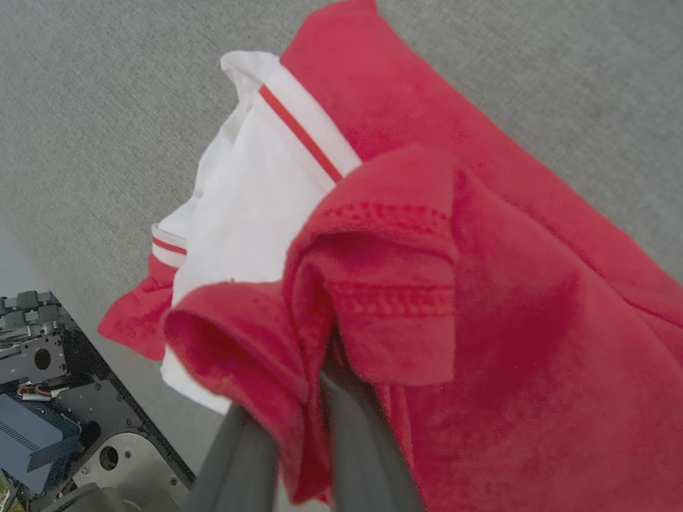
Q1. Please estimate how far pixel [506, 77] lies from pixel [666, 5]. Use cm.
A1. 6.2

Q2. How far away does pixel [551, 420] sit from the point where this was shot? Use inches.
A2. 5.2

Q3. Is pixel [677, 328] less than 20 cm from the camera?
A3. yes

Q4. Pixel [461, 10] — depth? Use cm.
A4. 15.4

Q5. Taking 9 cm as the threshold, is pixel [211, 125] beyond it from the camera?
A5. yes

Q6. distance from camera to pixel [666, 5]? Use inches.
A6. 5.8

